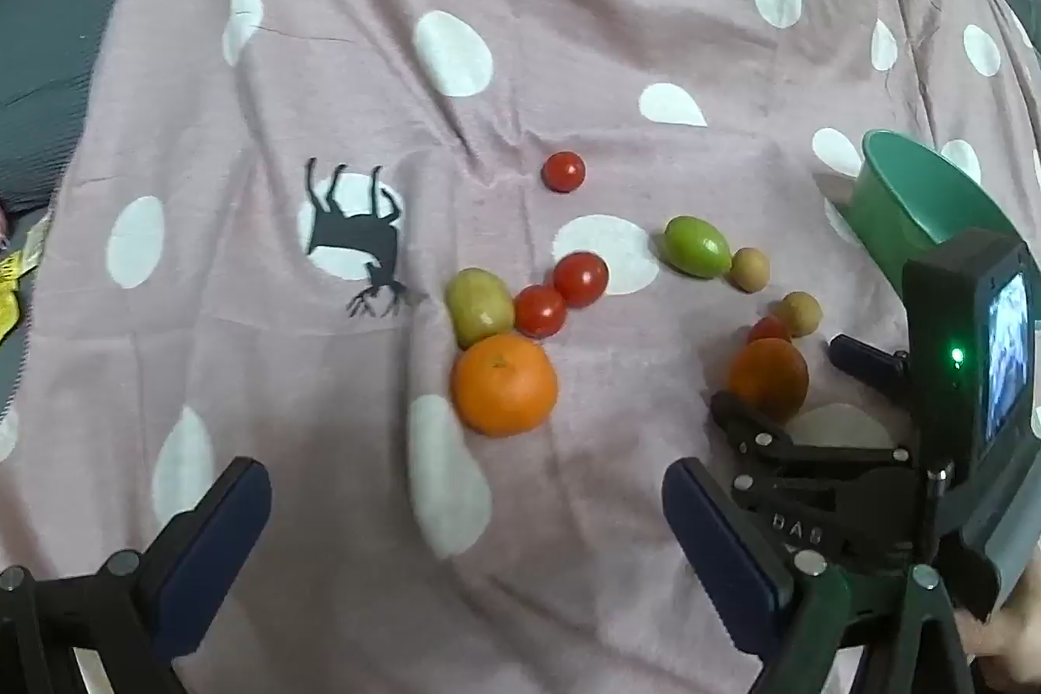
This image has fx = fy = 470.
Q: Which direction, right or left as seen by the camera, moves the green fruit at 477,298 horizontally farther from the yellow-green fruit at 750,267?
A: left
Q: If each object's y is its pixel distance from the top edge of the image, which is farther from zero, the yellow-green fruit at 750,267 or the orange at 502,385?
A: the orange
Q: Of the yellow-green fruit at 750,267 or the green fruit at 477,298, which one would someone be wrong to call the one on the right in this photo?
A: the green fruit
